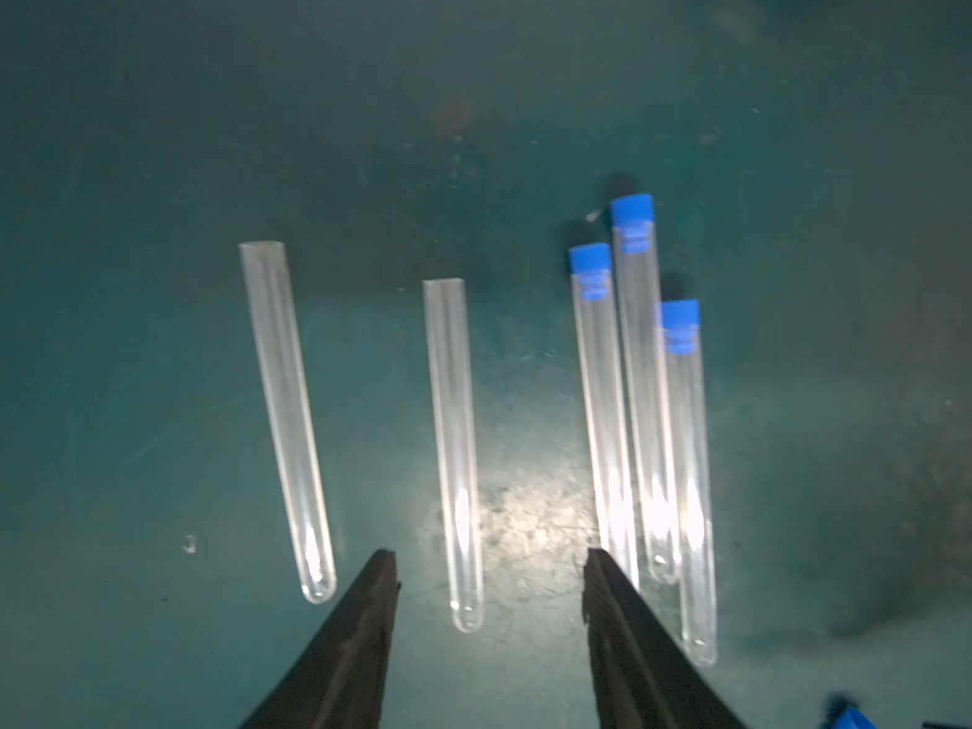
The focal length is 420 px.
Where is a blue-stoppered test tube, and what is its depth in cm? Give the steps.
Location: (638, 278)
Opposite edges: (630, 195), (661, 581)
Size in pixels = √((661 - 630)² + (581 - 195)²) = 387 px
Real size ≈ 16.0 cm
Distance = focal length × real size / size in pixels = 420 × 16.0 / 387 = 17.4 cm
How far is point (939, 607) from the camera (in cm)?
19.4
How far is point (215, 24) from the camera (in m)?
0.16
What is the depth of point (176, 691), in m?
0.20
